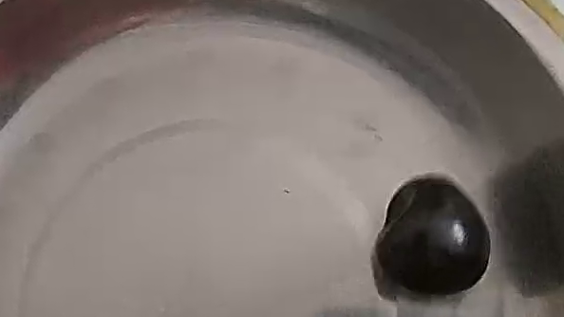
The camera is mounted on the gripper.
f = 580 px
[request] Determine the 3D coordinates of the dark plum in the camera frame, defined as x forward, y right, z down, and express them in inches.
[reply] 5.4, 1.2, 0.6
